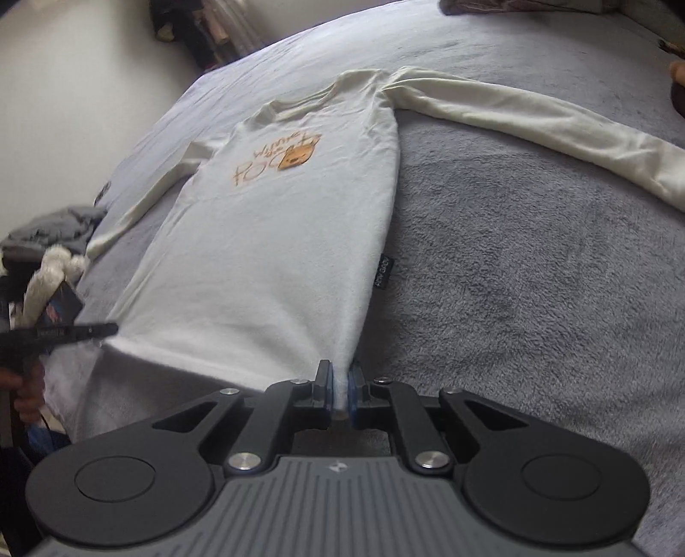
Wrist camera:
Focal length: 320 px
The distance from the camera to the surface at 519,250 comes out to 0.177 meters.
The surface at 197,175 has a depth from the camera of 0.447 meters.
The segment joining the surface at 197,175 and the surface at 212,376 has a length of 0.377 meters.
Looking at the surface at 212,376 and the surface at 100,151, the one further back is the surface at 100,151.
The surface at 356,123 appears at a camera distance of 0.339 meters.
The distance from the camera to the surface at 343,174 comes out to 0.288 meters.
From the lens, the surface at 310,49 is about 0.784 meters away.
